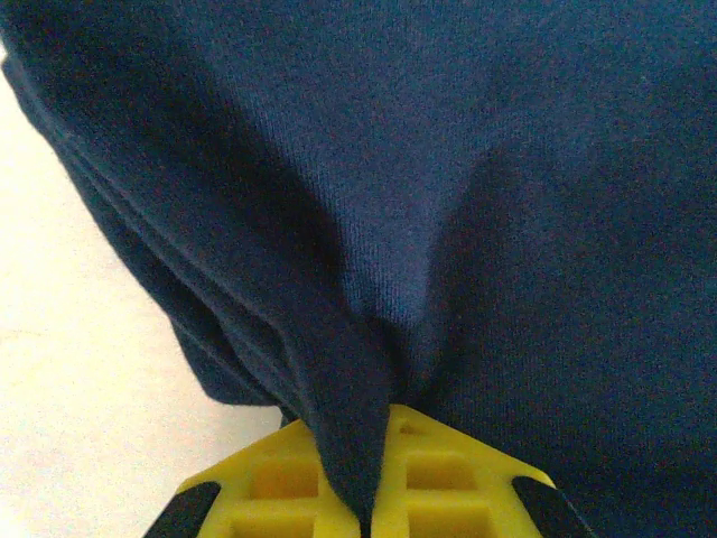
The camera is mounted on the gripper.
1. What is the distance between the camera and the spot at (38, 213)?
98 mm
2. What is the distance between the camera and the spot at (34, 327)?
98 mm
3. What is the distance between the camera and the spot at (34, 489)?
97 mm
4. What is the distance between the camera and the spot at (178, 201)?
70 mm
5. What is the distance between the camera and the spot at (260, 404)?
95 mm
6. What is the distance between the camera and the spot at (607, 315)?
91 mm
